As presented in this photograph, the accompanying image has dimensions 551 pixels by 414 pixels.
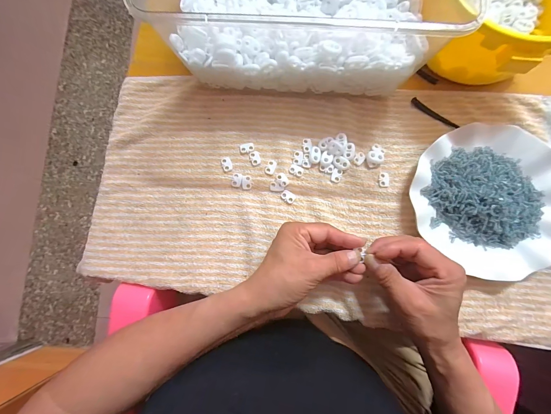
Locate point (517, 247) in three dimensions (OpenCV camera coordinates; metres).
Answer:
(0.292, 0.049, 0.314)

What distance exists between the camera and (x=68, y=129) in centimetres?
91.8

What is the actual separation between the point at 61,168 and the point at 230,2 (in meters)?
0.899

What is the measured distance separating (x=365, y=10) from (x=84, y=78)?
105.0 centimetres

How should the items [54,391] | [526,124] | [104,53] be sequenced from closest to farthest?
[54,391] < [526,124] < [104,53]

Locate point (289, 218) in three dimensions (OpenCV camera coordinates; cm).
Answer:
(1.7, 1.5, 33.5)

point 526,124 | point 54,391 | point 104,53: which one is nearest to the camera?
point 54,391

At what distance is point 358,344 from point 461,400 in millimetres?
125

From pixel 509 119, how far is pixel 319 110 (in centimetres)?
24.8

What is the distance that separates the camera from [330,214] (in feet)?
1.095

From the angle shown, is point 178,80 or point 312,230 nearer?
point 312,230

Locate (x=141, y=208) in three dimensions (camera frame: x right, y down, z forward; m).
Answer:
(-0.177, 0.002, 0.343)

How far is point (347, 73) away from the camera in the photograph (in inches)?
11.53

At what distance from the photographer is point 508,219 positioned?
0.994ft

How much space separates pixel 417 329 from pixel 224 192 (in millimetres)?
262

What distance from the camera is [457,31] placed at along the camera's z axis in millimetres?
211

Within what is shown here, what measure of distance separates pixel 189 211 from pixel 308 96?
0.732ft

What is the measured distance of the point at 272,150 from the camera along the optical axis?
348mm

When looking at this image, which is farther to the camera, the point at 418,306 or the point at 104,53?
the point at 104,53

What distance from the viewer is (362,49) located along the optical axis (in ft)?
0.910

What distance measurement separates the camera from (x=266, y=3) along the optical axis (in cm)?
32.0

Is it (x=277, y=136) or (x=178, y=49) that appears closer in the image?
(x=178, y=49)

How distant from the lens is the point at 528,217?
306 millimetres
